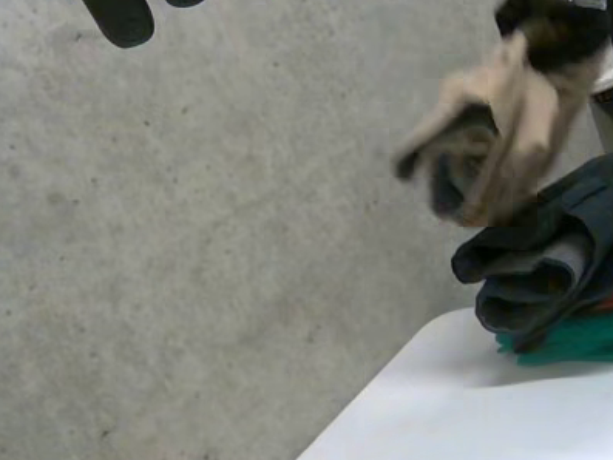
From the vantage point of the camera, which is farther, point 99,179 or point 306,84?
point 306,84

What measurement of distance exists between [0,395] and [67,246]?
0.495ft

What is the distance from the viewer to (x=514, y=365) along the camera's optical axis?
0.687 m

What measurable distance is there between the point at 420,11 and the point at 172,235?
721 millimetres

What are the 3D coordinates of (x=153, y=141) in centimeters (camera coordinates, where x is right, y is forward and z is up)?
(-18.1, 73.8, 10.7)

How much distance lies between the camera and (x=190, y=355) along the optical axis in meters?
0.712

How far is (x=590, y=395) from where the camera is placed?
55.7 centimetres

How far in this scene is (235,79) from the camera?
0.834 metres

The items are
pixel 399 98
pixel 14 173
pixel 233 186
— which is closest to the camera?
pixel 14 173

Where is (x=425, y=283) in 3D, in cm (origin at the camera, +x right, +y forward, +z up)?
(19.7, 99.4, -8.7)

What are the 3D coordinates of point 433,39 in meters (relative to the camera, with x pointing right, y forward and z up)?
(0.252, 1.163, 0.379)

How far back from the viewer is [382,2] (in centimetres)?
108.6

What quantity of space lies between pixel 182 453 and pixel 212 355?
4.19 inches

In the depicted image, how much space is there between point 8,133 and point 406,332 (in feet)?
1.983

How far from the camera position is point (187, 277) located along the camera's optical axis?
0.729m

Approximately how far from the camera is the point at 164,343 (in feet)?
2.283

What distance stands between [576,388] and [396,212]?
45.8cm

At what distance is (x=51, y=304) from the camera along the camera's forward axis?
632 millimetres

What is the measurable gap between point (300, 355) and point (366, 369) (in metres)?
0.120

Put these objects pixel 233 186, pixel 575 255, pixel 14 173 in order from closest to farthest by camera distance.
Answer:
pixel 575 255 < pixel 14 173 < pixel 233 186

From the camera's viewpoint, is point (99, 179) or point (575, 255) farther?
point (99, 179)

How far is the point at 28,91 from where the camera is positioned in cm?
65.8

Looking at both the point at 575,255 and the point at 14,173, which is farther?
the point at 14,173
